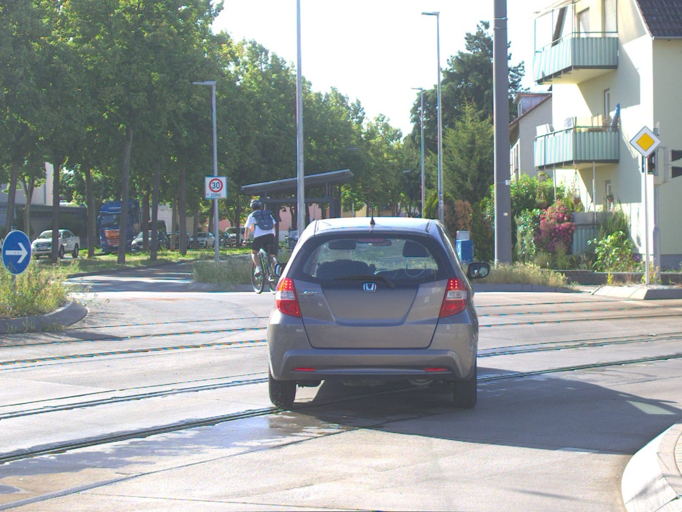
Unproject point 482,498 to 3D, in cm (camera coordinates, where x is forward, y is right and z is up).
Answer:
(820, 80, -135)

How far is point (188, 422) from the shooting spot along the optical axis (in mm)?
10993

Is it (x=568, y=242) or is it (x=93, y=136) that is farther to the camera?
(x=93, y=136)

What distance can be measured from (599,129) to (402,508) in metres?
35.9

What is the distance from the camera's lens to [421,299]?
426 inches

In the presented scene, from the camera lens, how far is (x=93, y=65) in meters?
54.2

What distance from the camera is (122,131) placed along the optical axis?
56189 mm

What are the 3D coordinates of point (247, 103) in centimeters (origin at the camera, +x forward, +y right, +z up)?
(7258, -465, 752)

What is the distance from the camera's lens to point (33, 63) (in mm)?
48124

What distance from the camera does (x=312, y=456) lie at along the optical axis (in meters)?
9.60

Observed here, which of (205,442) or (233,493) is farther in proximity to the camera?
(205,442)

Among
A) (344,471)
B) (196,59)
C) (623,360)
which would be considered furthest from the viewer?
(196,59)

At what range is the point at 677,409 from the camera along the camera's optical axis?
464 inches

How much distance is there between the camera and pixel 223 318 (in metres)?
21.1

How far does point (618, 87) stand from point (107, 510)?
3802 cm

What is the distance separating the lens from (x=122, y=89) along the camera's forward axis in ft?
177

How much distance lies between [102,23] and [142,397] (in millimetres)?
44994

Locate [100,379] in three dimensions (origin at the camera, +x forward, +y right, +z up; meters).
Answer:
(13.95, -2.29, -1.16)

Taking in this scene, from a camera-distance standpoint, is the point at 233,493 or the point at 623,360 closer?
the point at 233,493

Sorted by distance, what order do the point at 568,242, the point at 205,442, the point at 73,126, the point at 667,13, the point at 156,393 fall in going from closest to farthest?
the point at 205,442
the point at 156,393
the point at 667,13
the point at 568,242
the point at 73,126

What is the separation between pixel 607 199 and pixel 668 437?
3296 centimetres

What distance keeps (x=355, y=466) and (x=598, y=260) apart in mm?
31222

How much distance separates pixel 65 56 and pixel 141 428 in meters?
43.8
